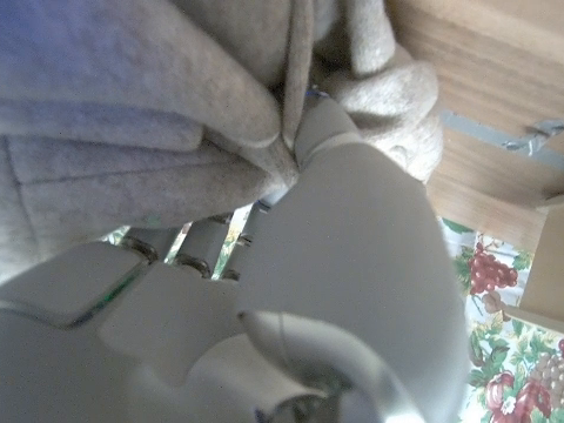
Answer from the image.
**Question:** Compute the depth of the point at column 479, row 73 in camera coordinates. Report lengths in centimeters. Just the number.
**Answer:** 15.0

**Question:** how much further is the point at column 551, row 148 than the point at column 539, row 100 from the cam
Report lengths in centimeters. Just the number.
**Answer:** 3.5

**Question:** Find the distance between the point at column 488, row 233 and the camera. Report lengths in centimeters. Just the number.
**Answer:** 45.4

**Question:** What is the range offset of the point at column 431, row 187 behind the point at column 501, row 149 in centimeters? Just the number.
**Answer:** 13.3

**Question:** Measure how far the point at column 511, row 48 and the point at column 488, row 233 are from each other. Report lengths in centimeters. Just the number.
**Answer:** 41.8

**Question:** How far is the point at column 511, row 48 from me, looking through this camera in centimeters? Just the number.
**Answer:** 12.9

